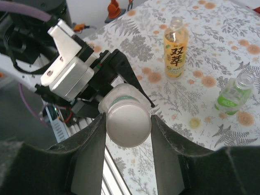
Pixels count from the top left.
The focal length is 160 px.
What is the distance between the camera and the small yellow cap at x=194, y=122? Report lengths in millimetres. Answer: 470
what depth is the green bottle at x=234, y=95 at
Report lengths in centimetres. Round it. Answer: 36
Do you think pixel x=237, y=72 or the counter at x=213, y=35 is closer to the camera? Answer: pixel x=237, y=72
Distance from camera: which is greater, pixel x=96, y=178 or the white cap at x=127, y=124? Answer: white cap at x=127, y=124
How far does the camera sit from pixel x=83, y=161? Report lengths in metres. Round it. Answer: 0.07
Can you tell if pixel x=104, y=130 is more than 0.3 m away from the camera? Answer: no
